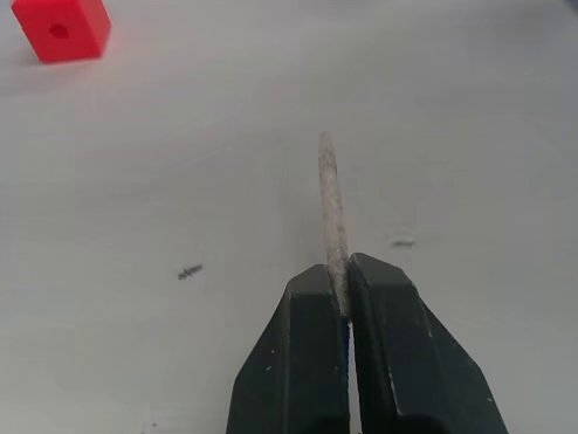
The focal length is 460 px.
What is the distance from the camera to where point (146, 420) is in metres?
0.11

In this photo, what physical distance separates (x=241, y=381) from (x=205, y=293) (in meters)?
0.07

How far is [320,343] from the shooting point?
2.65 inches

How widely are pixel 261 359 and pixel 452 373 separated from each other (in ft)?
0.09

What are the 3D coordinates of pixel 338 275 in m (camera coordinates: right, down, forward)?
(0.010, 0.012, 0.092)

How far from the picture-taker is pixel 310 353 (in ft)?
0.22

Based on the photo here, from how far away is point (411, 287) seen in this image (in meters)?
0.08

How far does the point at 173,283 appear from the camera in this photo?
0.14 meters

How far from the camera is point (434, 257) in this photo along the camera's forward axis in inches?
5.20

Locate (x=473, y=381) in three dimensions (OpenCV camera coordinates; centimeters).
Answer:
(2.5, 2.3, 6.2)

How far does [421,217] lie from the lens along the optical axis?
14.2 centimetres

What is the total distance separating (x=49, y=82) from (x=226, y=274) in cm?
13.9

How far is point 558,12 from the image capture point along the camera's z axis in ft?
0.69

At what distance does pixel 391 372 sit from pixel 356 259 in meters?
0.03

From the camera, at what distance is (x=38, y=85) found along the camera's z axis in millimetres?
208

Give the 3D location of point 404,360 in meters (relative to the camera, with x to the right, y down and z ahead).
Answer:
(0.016, 0.020, 0.064)
